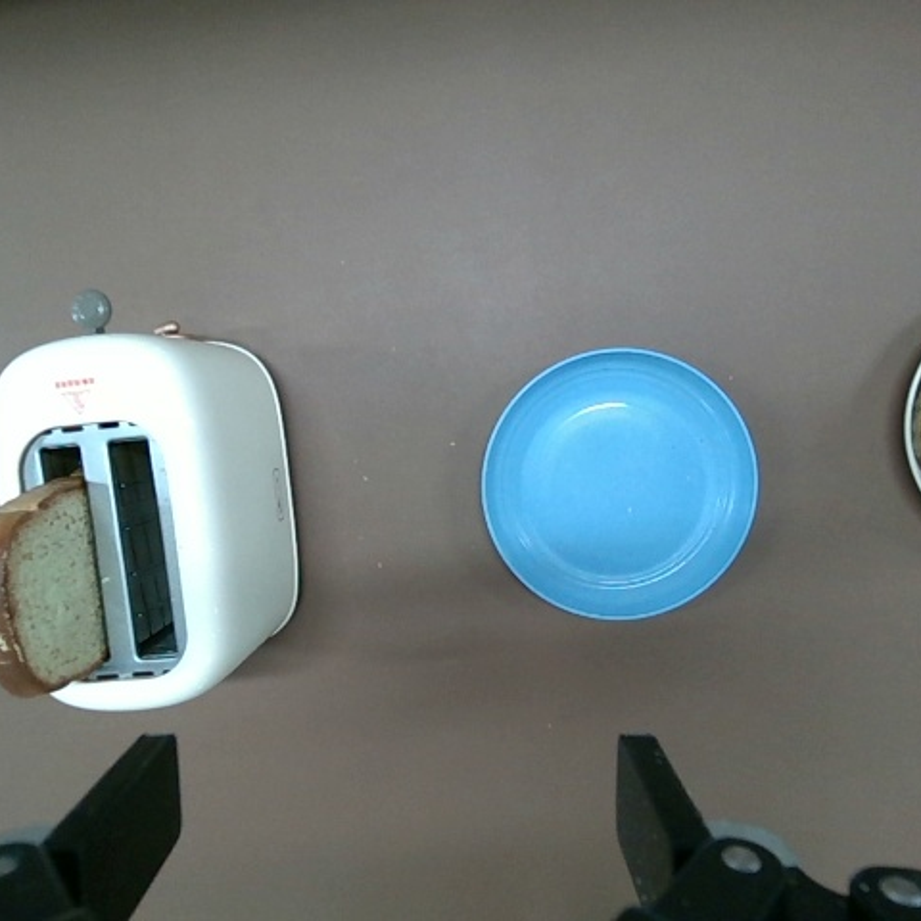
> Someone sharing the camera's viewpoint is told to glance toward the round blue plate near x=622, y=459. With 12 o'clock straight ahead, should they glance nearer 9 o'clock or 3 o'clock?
3 o'clock
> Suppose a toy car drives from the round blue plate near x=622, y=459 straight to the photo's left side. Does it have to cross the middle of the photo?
yes
